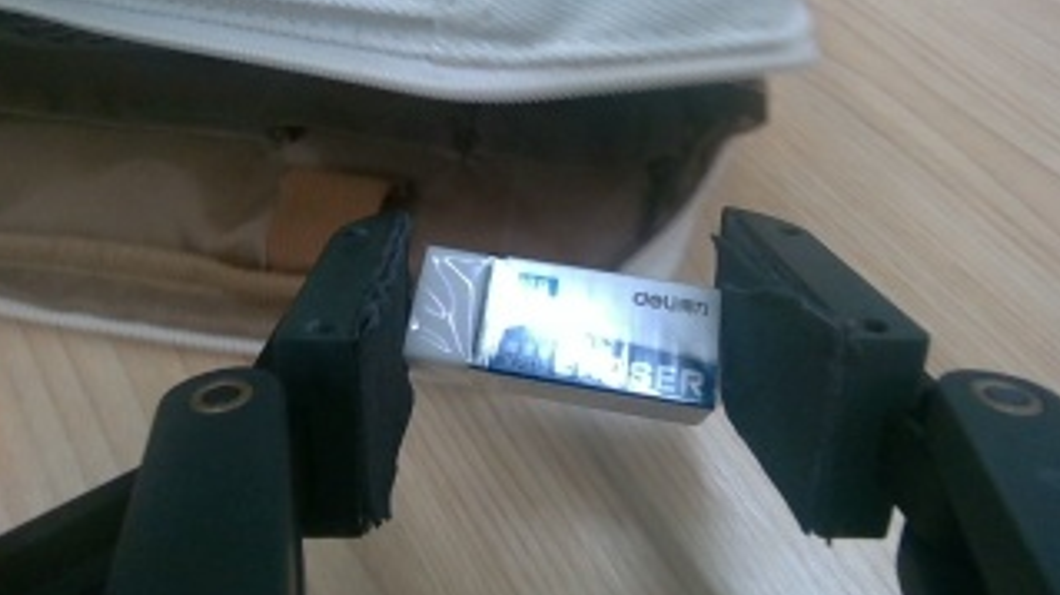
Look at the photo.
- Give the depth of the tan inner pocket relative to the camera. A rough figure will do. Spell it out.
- Seventeen centimetres.
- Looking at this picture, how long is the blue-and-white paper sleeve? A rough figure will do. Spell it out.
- Three centimetres.
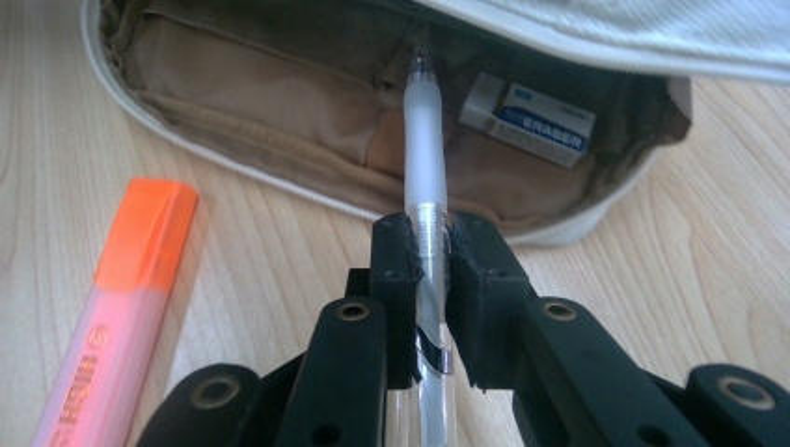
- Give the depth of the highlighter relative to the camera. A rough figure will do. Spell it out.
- Thirteen centimetres.
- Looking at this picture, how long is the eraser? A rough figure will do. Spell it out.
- Four centimetres.
